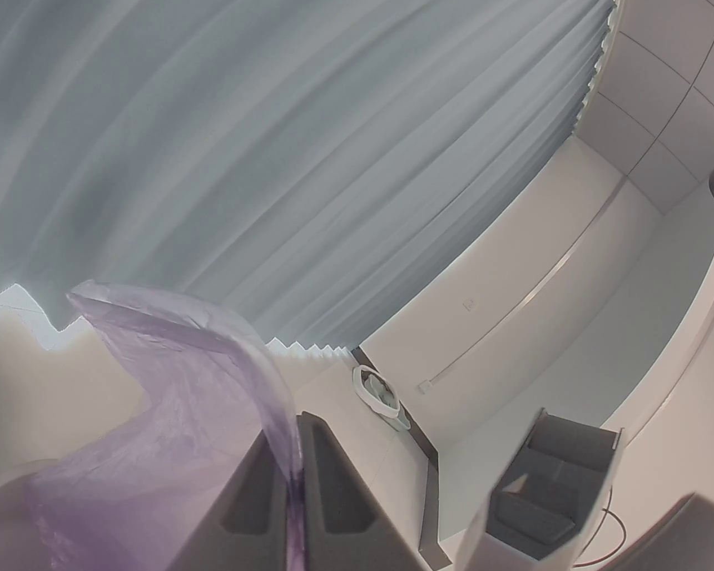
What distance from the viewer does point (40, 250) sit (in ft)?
0.962

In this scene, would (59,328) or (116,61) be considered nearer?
(116,61)

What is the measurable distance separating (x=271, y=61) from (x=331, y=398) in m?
1.371

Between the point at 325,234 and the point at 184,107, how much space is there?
1.780 feet

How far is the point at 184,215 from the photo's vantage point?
47.9 centimetres

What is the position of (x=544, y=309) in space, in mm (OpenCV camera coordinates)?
(1301, 170, 1882)

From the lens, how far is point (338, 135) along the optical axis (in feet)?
1.731

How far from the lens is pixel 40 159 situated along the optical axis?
20.5cm

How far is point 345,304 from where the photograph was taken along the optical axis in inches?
52.11

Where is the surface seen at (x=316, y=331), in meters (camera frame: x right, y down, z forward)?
(-0.185, 0.215, 1.335)

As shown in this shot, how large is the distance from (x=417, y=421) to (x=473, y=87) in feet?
6.457

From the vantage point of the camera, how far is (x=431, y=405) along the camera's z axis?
6.473 ft

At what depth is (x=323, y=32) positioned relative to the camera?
1.079 ft

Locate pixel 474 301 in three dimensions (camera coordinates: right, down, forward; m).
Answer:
(0.812, 0.110, 1.986)

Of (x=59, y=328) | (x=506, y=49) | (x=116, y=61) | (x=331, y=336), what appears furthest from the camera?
(x=331, y=336)

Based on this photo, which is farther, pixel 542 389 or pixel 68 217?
pixel 542 389

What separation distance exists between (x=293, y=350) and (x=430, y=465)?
1.250 meters

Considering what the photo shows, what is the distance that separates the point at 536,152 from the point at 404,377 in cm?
167.3

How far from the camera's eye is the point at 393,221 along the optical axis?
1.024 metres

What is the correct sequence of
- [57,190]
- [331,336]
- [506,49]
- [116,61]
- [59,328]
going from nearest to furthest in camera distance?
[116,61] → [57,190] → [59,328] → [506,49] → [331,336]

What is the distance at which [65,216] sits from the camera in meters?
0.296

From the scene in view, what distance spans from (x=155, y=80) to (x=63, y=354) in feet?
1.851

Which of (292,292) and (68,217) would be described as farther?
(292,292)
